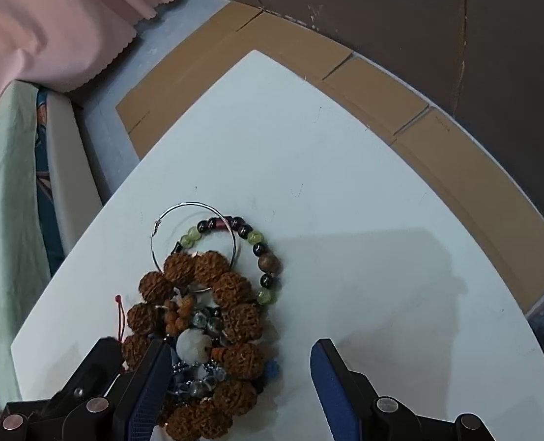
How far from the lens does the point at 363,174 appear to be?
0.457 feet

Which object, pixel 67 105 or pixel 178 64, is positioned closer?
pixel 178 64

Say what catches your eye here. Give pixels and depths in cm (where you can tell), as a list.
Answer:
- wire hoop [164, 221]
- white stone bead [191, 347]: 13.0 cm
- rudraksha bracelet [233, 320]
- bead bracelet [263, 251]

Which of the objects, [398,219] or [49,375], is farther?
[49,375]

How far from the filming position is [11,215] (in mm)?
427

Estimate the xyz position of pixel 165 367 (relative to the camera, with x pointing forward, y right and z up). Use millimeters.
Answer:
(99, -40, -55)

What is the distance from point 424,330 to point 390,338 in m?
0.015

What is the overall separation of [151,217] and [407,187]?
0.156 m

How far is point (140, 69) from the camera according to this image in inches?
42.83

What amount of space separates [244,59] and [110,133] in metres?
1.045

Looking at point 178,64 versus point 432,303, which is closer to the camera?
point 432,303

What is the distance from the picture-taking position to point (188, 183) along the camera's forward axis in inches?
7.27

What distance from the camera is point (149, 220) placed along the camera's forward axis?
7.56 inches

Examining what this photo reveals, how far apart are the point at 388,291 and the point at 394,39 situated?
602 mm

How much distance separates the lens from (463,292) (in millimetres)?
106

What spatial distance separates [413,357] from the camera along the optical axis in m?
0.108

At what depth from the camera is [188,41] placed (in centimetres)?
100.2

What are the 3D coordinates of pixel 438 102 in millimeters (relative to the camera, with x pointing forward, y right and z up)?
(553, 362, 267)
